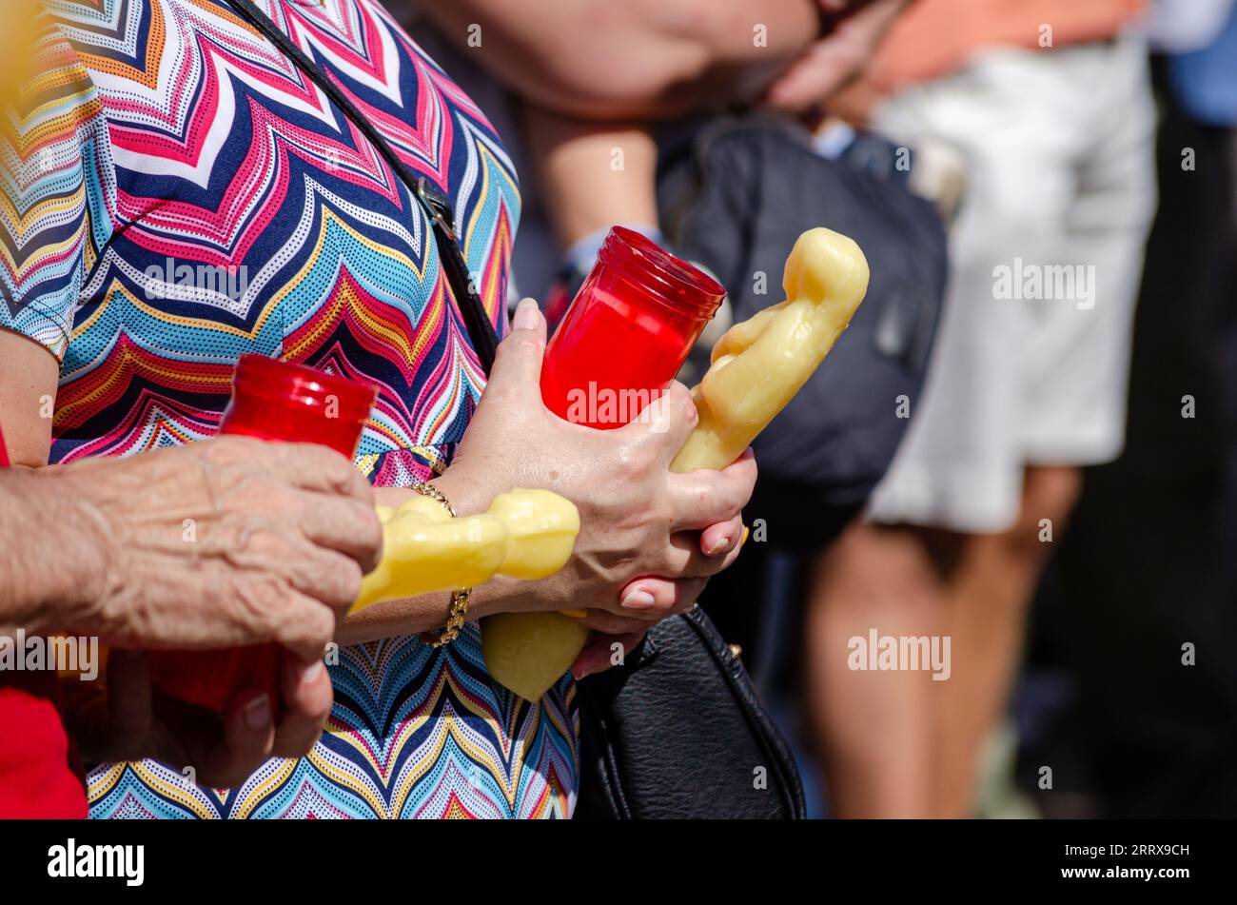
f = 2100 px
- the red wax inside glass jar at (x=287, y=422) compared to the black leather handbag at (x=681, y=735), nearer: the red wax inside glass jar
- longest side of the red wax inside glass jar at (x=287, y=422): 152 millimetres
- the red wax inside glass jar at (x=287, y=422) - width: 57 millimetres
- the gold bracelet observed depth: 995 millimetres
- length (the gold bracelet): 75 millimetres
